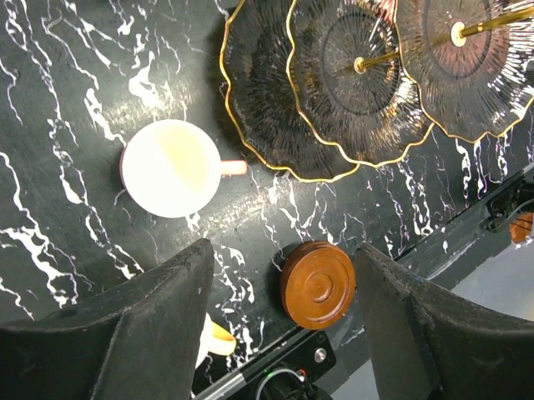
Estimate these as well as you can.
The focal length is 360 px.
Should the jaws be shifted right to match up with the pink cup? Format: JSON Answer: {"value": false}
